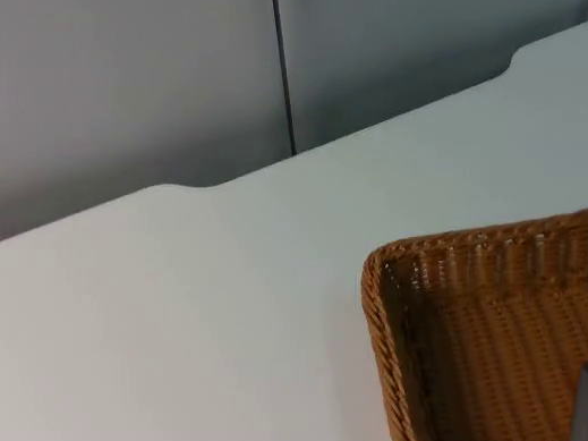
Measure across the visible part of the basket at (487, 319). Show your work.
Real size ≈ 15.0 cm
Edge pixels: (537, 220), (570, 417)
Size in pixels = √((570 - 537)² + (417 - 220)²) = 200 px
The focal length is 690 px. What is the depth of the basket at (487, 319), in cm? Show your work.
Distance = focal length × real size / size in pixels = 690 × 15.0 / 200 = 51.8 cm
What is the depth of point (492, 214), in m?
0.65
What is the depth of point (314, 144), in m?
0.79
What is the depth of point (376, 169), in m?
0.69
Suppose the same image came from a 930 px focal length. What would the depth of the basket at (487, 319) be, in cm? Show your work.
Distance = focal length × real size / size in pixels = 930 × 15.0 / 200 = 69.8 cm
